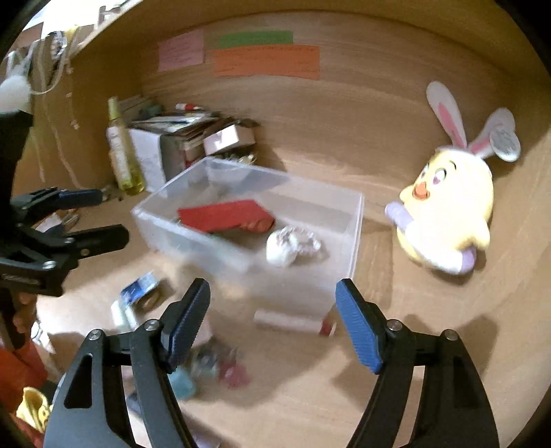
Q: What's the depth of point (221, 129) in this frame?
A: around 34.2 cm
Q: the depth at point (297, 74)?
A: around 29.0 cm
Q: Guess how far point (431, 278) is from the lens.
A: around 24.5 cm
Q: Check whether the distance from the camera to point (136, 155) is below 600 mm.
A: yes
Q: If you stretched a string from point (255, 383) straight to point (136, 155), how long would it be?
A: around 43.6 cm
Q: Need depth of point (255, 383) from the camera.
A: around 16.0 cm
